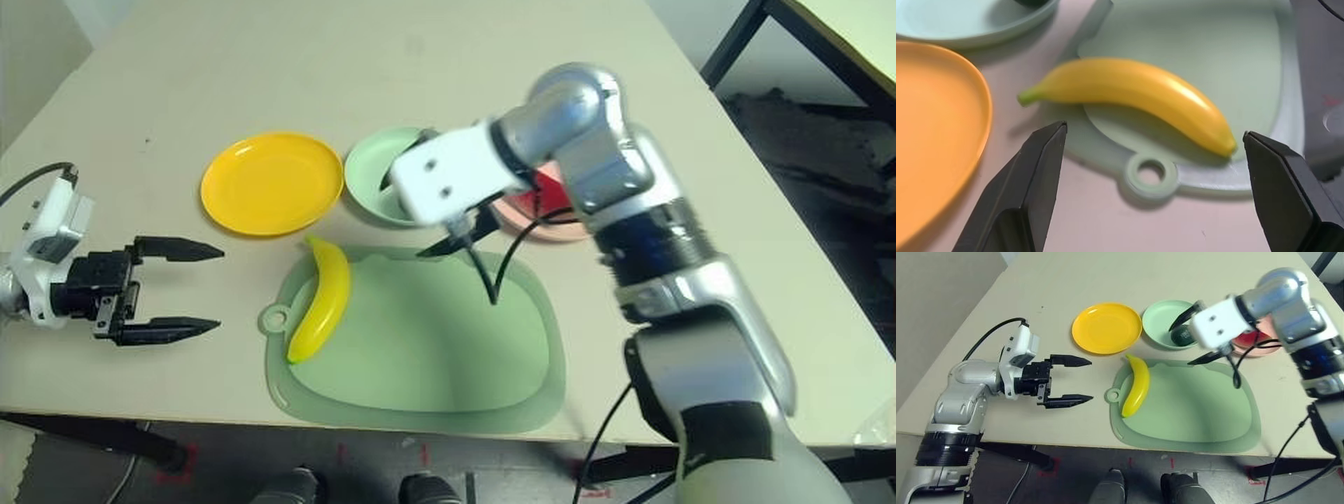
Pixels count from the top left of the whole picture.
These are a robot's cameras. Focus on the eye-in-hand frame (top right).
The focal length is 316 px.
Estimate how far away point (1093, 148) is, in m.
0.22
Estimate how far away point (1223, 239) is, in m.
0.19
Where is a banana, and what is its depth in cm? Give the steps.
Pixel: (1137, 92)
Edges: (1047, 74), (1227, 122)
Size in pixels = √((1227 - 1047)² + (122 - 74)²) = 186 px
True size ≈ 12.9 cm
Distance from the camera = focal length · true size / size in pixels = 316 · 12.9 / 186 = 21.9 cm
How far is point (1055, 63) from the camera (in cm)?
27.8
